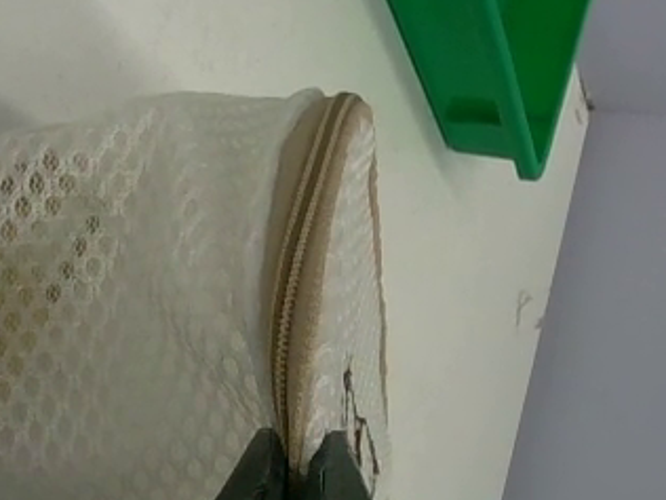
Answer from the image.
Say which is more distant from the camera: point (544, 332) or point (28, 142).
Point (544, 332)
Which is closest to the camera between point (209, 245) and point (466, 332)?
Point (209, 245)
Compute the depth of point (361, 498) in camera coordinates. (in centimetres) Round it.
Approximately 11 centimetres
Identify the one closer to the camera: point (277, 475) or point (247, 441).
Point (277, 475)
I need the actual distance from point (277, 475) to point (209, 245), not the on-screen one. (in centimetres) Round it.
Approximately 5 centimetres
